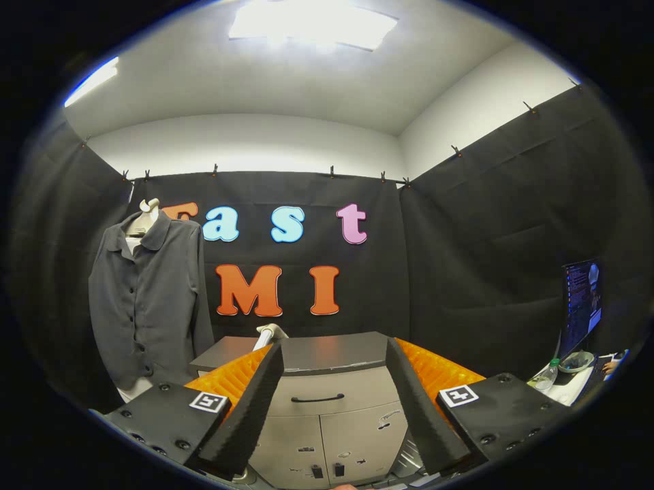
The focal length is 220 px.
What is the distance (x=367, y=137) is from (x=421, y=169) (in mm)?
803

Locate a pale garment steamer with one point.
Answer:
(267, 335)

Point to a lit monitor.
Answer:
(583, 302)

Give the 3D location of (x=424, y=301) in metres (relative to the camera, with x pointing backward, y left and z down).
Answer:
(-1.342, -0.644, 0.424)

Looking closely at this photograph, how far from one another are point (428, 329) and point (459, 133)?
6.228 feet

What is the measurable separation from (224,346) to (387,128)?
2.951m

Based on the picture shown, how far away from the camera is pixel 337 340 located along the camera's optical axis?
2.200 feet

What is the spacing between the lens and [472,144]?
3.221 ft

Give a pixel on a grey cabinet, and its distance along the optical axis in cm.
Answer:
[331,420], 38.0 cm

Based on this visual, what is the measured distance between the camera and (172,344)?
1.471ft

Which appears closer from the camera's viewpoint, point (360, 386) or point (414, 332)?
point (360, 386)

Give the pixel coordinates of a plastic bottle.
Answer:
(546,376)

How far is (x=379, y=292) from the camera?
140.6 centimetres

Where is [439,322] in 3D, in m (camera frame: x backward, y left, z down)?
(-1.183, -0.700, 0.551)

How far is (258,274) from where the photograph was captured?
1.261 m

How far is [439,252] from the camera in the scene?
1270 millimetres

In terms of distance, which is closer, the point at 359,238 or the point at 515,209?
the point at 515,209

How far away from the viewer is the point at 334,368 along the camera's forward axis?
1.443ft

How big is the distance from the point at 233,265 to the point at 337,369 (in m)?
1.006

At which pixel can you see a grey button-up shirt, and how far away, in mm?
(148, 306), 468 mm

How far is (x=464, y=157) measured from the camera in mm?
1062

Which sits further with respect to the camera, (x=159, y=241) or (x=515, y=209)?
(x=515, y=209)

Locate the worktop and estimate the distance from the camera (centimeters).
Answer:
(333, 353), 54.4 centimeters
